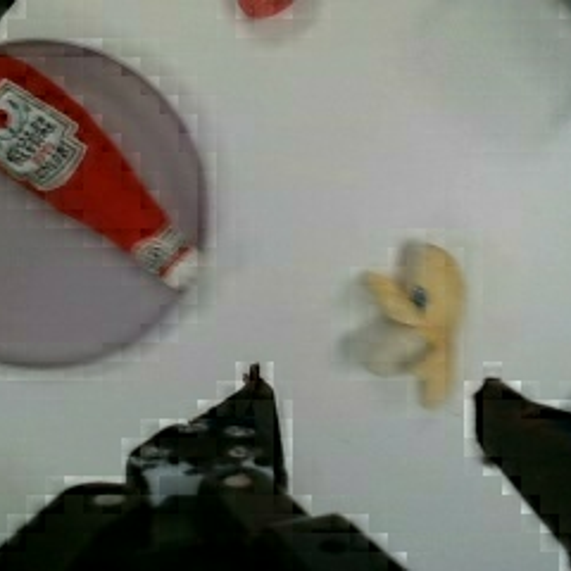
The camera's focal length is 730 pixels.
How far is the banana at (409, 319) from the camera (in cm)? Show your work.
Physical size ≈ 10.7 cm
Edges: (396, 372), (430, 243)
Size in pixels = √((430 − 396)² + (372 − 243)²) = 133 px
Distance = focal length × physical size ÷ size in pixels = 730 × 10.7 ÷ 133 = 58.7 cm
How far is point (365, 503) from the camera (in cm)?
58.2
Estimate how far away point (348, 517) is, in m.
0.58
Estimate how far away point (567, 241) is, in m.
0.59
